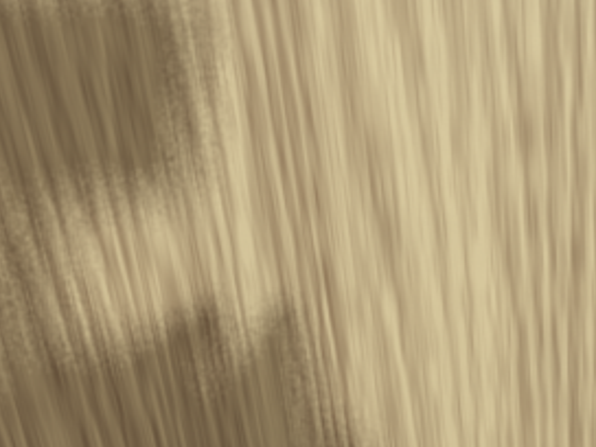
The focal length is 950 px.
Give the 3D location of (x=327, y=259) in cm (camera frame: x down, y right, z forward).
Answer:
(0.9, 0.8, 24.0)

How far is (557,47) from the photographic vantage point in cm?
21.5

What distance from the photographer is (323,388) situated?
25.5 centimetres

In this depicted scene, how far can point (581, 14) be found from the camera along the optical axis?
0.694 ft

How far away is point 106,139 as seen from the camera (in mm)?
233

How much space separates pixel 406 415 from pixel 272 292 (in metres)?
0.051

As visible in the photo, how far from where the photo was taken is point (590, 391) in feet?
0.817

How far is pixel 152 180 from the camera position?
236 millimetres

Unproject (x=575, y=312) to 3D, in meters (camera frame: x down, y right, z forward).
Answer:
(0.023, 0.071, 0.240)

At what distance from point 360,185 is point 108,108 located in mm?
63

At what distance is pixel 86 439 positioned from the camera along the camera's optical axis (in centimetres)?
26.7

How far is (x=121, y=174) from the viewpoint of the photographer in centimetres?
23.6

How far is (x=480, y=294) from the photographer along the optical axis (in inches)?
9.47

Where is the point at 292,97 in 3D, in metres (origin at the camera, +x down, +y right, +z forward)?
(-0.030, -0.001, 0.225)
